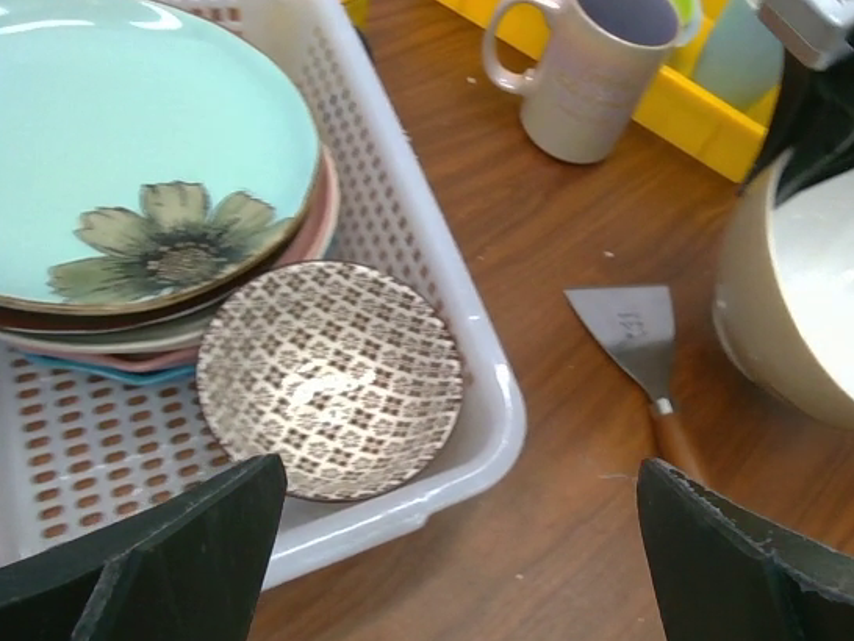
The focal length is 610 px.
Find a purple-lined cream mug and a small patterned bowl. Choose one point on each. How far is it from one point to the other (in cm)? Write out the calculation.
Purple-lined cream mug: pixel (599, 77), depth ≈ 42.5 cm
Small patterned bowl: pixel (329, 379), depth ≈ 32.2 cm
Gap across the image ≈ 26.5 cm
Depth gap = 42.5 - 32.2 = 10.3 cm
Straight-line distance = sqrt(gap across the image^2 + depth gap^2) = sqrt(26.5^2 + 10.3^2) = 28.4 cm
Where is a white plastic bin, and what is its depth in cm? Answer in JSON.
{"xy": [451, 288], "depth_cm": 29.5}
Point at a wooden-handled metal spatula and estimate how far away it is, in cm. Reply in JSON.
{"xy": [638, 332], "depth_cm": 44.6}
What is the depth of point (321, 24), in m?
0.36
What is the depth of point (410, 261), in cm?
31.9
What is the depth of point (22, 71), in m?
0.28
